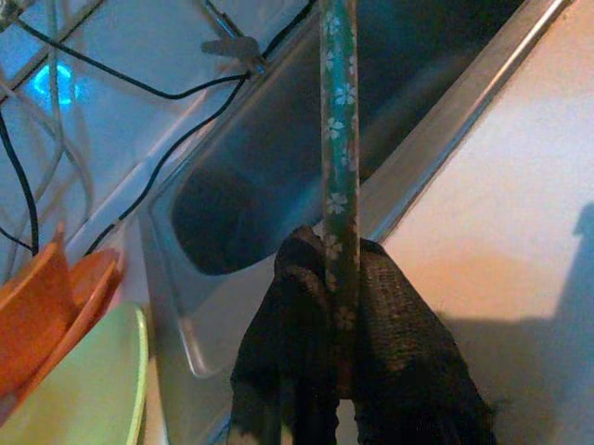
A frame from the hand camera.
- depth from camera for the spot at 250,350
(Unit: centimeters)
= 6.7
- Is the spot at 544,69 set back farther from the camera than the spot at 169,113?
= no
- Between the spot at 544,69 and the spot at 250,350, how far is it, in centimeters?
= 13.7
- is the spot at 205,134 closer than 33 centimetres to the camera
= no
